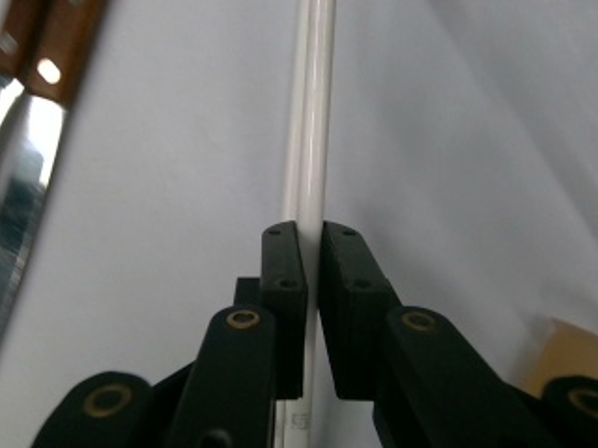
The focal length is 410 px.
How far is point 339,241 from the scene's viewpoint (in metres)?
0.092

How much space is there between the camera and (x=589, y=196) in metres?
0.133

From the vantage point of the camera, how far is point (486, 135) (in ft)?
0.442

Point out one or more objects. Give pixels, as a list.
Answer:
- chopsticks [311, 112]

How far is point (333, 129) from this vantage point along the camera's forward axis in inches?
5.36

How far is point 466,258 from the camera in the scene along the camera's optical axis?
0.437ft

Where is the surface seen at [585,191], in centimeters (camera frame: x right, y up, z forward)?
(8.9, 1.0, 13.3)

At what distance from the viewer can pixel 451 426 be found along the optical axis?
0.049 meters

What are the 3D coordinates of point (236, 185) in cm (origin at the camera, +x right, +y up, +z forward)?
(-2.1, 1.3, 13.6)

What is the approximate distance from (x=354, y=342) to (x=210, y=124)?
9.3 centimetres

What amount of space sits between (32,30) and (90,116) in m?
0.033

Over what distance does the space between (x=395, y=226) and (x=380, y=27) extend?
0.067 m

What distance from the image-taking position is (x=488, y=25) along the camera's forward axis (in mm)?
136

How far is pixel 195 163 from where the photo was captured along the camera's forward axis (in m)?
0.137

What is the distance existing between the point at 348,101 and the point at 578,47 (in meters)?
0.074

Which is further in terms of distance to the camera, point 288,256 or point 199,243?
point 199,243
